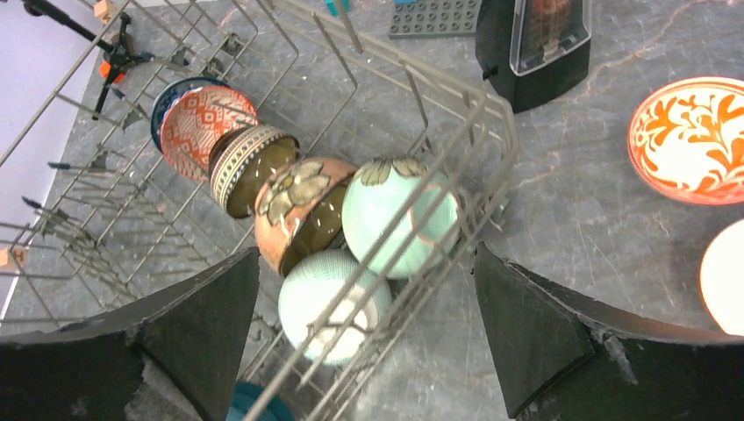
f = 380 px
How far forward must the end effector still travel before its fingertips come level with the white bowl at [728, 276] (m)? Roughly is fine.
about 0.06 metres
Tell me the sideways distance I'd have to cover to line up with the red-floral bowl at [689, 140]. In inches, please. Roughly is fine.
12 inches to the right
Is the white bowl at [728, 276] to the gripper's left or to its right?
right
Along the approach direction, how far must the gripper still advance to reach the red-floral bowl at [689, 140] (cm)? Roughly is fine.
about 20 centimetres
